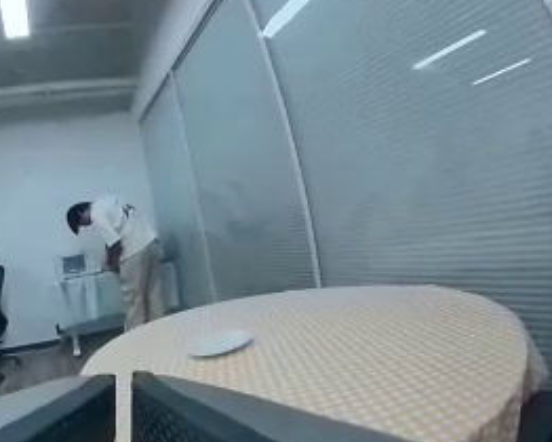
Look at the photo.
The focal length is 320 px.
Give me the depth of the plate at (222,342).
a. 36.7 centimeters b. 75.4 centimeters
b
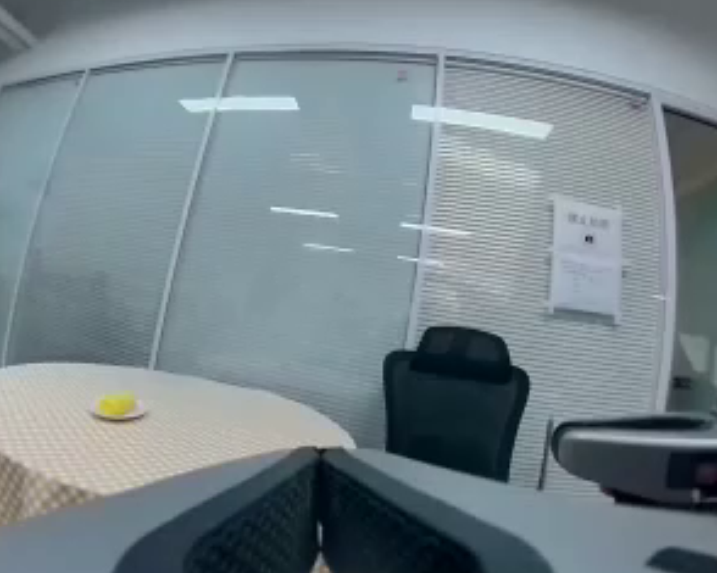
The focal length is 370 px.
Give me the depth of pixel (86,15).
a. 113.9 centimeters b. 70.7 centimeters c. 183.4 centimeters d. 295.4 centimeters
c
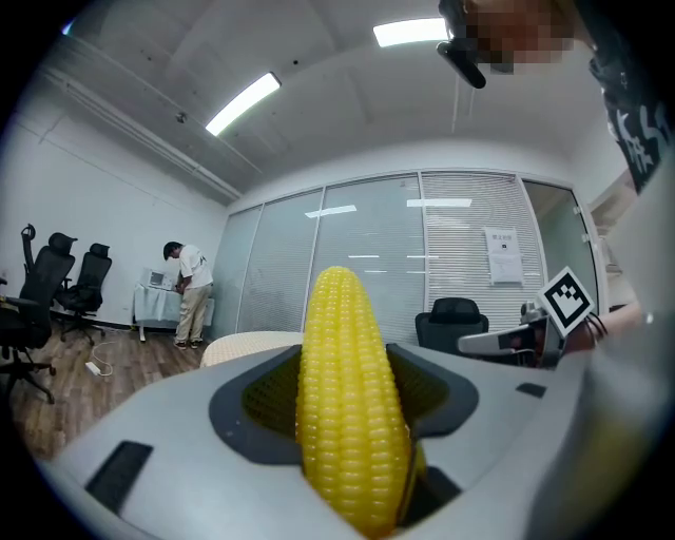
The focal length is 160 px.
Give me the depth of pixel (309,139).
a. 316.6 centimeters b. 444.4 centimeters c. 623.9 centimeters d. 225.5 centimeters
d
